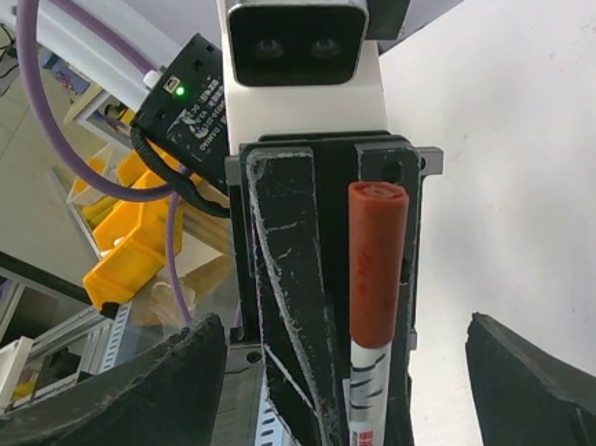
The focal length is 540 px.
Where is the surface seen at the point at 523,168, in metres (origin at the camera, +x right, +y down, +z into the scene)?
(0.190, -0.046, 0.437)

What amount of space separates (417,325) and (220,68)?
26.8cm

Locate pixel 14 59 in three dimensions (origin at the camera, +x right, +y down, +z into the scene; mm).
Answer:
(-415, -238, 848)

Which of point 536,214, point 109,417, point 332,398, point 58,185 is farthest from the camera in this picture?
point 58,185

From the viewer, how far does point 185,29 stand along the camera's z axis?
2.573 feet

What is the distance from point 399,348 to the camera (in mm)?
166

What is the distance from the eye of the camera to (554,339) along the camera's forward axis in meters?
0.340

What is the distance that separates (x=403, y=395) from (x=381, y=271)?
0.210 ft

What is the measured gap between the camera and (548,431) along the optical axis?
0.083 metres

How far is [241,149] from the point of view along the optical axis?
0.606ft

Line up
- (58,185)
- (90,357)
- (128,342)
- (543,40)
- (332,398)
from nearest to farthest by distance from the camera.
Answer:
(332,398)
(543,40)
(128,342)
(90,357)
(58,185)

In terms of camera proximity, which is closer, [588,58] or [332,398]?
[332,398]

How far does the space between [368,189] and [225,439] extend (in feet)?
1.617

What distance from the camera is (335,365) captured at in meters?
0.163

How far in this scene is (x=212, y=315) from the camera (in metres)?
0.143

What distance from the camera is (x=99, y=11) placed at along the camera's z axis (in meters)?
0.314

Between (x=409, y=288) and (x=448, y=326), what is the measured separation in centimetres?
25.3

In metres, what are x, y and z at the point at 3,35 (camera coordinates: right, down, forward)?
(-0.429, -0.273, 0.848)

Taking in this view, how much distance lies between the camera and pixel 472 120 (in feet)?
1.684

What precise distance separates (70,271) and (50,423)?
293.6 centimetres

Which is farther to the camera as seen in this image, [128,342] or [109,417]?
[128,342]

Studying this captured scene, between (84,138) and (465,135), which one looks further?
(84,138)

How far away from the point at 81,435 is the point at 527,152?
17.40 inches
